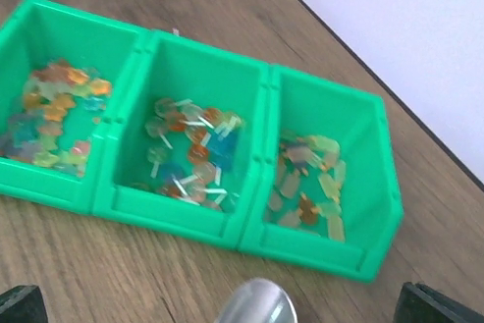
If the bright green plastic three-compartment bin seen at (149, 65) gets towed away from the middle of the image, which side goes first, right or left? Left.
After a vertical flip (top swapped with bottom), which half of the image would the part of the bright green plastic three-compartment bin seen at (149, 65) be in, left or right? Left.
